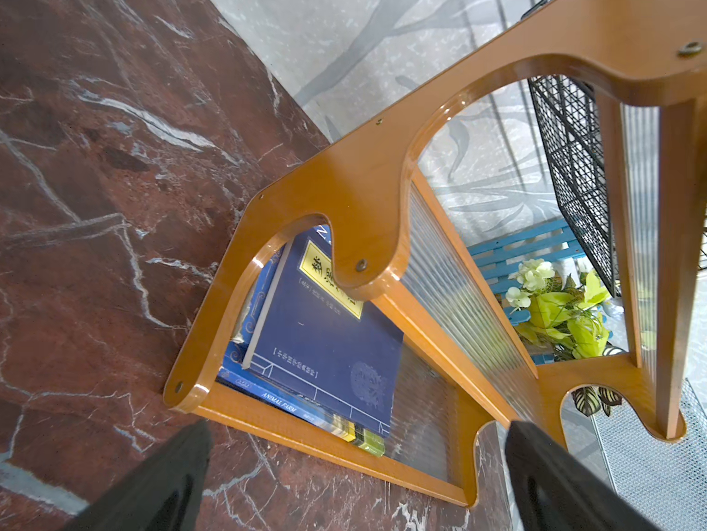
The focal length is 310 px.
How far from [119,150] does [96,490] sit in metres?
0.200

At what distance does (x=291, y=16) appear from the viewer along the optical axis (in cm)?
38.3

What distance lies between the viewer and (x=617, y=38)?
0.128 metres

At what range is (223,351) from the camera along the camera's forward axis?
20.3 centimetres

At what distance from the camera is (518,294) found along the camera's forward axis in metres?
0.552

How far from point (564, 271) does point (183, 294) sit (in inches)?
25.26

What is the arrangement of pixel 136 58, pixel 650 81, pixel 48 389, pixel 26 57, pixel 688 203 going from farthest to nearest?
pixel 136 58, pixel 26 57, pixel 48 389, pixel 688 203, pixel 650 81

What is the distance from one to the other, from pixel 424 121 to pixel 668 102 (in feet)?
0.352

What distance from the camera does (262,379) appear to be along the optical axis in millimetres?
227

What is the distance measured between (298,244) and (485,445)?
25.85 inches

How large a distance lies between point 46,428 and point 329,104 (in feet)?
1.482

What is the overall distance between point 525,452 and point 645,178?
0.181 metres

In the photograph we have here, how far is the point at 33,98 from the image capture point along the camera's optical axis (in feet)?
0.626

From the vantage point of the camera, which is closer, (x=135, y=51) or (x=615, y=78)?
(x=615, y=78)

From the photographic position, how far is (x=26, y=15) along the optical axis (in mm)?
199

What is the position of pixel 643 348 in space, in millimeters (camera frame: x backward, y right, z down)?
(-377, 356, 96)

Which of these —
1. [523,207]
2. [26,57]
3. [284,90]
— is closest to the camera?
[26,57]

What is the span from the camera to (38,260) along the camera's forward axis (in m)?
0.174

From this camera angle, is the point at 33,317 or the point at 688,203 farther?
the point at 33,317

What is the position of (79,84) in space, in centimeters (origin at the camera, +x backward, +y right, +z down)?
(-21.4, -18.8, -11.6)

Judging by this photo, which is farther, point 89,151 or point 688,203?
point 89,151

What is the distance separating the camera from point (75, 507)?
16.0 cm

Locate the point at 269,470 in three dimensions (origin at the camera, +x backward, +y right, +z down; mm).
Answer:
(-253, -67, 154)
